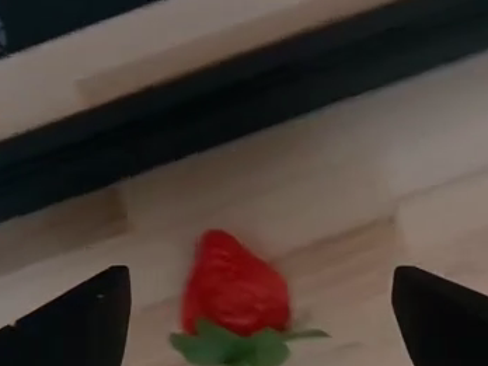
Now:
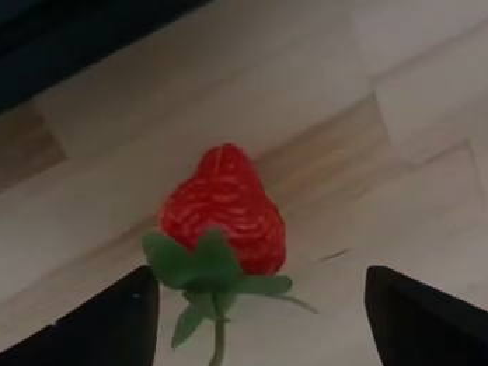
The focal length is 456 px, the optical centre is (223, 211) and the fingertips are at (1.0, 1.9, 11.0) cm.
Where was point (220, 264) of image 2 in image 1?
[226, 338]
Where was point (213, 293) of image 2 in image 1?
[249, 361]
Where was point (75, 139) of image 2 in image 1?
[143, 217]
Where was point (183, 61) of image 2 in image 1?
[239, 169]
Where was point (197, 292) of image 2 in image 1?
[235, 362]
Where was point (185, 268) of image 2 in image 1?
[206, 348]
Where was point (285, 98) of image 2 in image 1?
[319, 209]
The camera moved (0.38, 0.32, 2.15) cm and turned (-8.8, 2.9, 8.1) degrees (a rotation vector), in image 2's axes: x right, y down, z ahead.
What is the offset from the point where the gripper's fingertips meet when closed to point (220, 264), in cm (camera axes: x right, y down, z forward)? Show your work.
Match in image 1: (226, 338)
Lens distortion: small
With the camera's turn undone = (226, 338) rotated by (8.8, -2.9, -8.1) degrees = (216, 265)
Shift in x = 216 - 220 = -4 px, too small to triangulate
Depth ≈ 9.6 cm
Right of the camera = (x - centre x) * depth / focal length = (220 - 223) * 9.6 / 456 = -0.1 cm
Down from the camera = (y - centre y) * depth / focal length = (264 - 211) * 9.6 / 456 = 1.1 cm
Offset = (right, down, depth) - fingertips = (-0.1, 1.1, 9.6) - (1.0, 1.9, 11.0) = (-1.1, -0.8, -1.4) cm
Between the fingers? maybe
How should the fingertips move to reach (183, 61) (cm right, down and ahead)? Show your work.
Match in image 1: (239, 169)
Lens distortion: small
With the camera's turn undone = (239, 169) rotated by (8.8, -2.9, -8.1) degrees = (205, 97)
Shift in y = 97 - 61 = 36 px
Pixels from centre = 97 - 211 = -114 px
Depth = (focal length * move down - pixels from centre * move ahead) / shift = (456 * 0.32 - (-114) * 2.15) / 36 = (145.92 - (-245.1)) / 36 = 391.02 / 36 = 10.9 cm
Right of the camera = (x - centre x) * depth / focal length = (183 - 223) * 10.9 / 456 = -1.0 cm
Down from the camera = (y - centre y) * depth / focal length = (61 - 211) * 10.9 / 456 = -3.6 cm
Offset = (right, down, depth) - fingertips = (-1.0, -3.6, 10.9) - (1.0, 1.9, 11.0) = (-2.0, -5.5, -0.1) cm
Between the fingers? no
